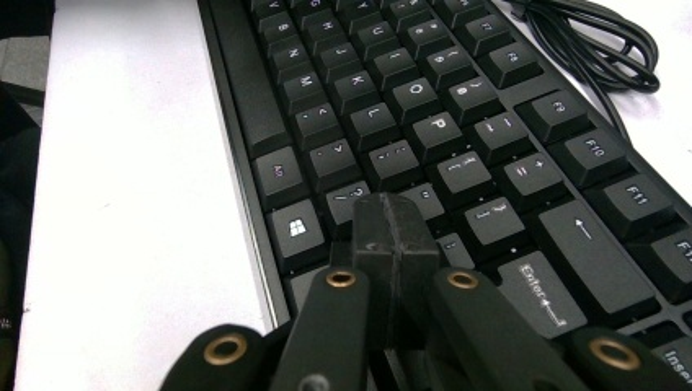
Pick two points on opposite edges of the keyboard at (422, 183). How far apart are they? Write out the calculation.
Physical size ≈ 13.8 cm
Edges: (243, 183), (665, 183)
Apparent size = 665 − 243 = 422 px
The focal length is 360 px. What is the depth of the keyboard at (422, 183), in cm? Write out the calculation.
Distance from the camera = focal length × physical size ÷ apparent size = 360 × 13.8 ÷ 422 = 11.8 cm
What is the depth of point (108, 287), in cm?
13.3
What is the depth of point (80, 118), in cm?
17.9
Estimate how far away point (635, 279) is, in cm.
9.4
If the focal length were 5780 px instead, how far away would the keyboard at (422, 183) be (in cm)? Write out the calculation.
Distance from the camera = focal length × physical size ÷ apparent size = 5780 × 13.8 ÷ 422 = 189.0 cm
